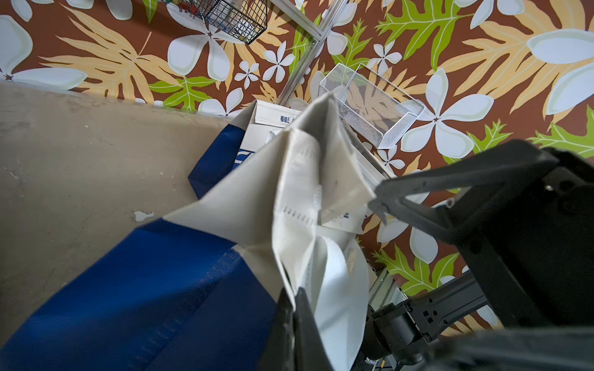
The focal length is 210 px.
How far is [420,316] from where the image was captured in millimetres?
374

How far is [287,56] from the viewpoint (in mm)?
781

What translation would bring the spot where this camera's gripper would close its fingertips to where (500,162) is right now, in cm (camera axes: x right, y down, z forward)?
(9.6, -5.9, 0.2)

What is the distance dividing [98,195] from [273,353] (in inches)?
17.51

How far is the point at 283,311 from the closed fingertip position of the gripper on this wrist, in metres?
0.019

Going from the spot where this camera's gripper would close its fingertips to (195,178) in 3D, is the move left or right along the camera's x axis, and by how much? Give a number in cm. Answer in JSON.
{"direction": "left", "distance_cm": 22.8}

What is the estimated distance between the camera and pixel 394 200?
0.106 meters

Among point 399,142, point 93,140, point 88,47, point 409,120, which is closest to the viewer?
point 93,140

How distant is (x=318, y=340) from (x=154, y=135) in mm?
595

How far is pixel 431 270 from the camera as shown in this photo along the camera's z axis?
631 millimetres

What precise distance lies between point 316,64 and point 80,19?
2.189 ft

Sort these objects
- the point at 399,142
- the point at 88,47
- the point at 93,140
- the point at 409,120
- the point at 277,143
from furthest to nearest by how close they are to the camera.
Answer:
the point at 399,142, the point at 409,120, the point at 88,47, the point at 93,140, the point at 277,143

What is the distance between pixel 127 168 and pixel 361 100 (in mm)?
683

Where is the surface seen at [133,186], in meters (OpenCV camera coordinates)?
(-0.312, 0.008, 0.403)

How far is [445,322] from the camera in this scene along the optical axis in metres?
0.362

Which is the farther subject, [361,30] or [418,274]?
[361,30]

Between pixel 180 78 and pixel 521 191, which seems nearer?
pixel 521 191

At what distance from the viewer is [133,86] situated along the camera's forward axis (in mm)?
554

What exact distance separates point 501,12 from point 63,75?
3.314ft

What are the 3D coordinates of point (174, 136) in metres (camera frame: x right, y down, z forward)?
(-0.319, -0.114, 0.555)

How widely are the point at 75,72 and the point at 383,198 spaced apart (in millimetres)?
692

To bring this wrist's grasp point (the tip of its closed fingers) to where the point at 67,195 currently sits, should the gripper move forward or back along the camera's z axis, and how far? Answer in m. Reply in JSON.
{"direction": "forward", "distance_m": 0.236}

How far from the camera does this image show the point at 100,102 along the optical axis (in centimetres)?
48.7

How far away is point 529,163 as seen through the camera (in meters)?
0.094

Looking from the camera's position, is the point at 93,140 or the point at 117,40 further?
the point at 117,40

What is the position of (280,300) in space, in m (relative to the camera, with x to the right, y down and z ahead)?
(-0.006, 0.044, 0.083)

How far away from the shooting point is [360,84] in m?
0.715
